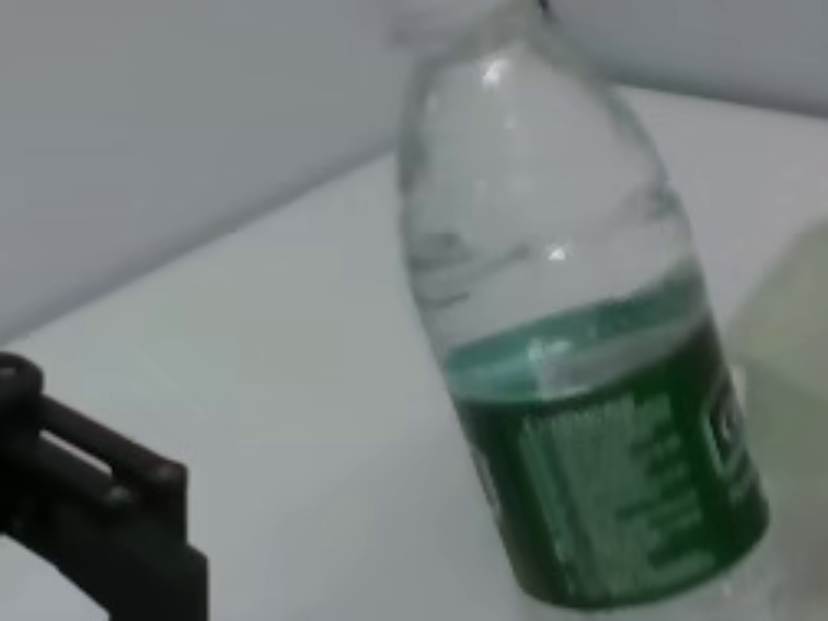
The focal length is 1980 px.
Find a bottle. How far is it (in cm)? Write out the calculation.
Pixel: (560, 290)
Edge pixels: (436, 351), (698, 264)
Size in pixels = √((698 − 436)² + (351 − 264)²) = 276 px
Real size ≈ 5.7 cm
Depth = focal length × real size / size in pixels = 1980 × 5.7 / 276 = 40.9 cm
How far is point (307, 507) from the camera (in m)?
0.602
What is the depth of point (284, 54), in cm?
85.6
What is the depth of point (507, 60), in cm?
40.3
